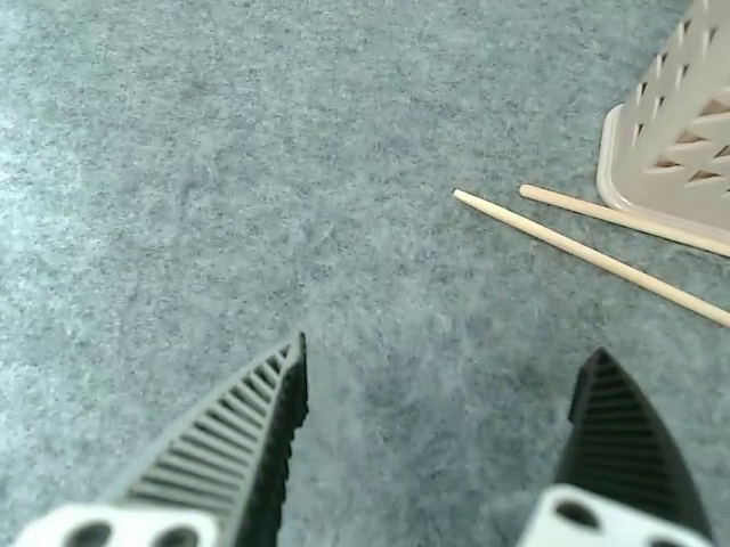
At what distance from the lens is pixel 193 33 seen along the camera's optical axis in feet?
0.782

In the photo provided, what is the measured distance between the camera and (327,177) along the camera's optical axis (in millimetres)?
210

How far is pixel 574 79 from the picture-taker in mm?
232

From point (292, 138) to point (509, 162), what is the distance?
9.1cm

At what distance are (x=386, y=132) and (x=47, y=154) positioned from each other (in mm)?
140

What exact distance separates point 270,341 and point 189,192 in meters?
0.071

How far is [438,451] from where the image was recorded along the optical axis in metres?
0.171

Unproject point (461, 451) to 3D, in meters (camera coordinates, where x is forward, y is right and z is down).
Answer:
(0.171, 0.032, 0.058)

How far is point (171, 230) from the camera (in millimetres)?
199

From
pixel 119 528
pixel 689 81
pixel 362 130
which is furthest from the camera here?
pixel 362 130

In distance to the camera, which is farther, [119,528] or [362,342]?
[362,342]

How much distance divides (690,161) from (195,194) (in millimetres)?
183

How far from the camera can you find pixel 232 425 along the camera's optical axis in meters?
0.096

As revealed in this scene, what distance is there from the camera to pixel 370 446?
171 mm

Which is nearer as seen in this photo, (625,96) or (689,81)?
(689,81)

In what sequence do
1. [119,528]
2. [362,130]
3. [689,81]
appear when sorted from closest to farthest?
[119,528] → [689,81] → [362,130]

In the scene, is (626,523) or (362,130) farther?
(362,130)

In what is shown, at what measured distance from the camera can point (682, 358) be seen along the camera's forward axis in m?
0.183

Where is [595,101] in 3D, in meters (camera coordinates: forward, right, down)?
(0.227, 0.102, -0.077)

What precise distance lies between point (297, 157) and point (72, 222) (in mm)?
91

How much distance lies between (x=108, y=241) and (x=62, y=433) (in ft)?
0.232

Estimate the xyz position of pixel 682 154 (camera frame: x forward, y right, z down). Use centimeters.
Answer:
(17.9, 11.0, -4.3)

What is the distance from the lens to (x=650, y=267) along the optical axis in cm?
19.6
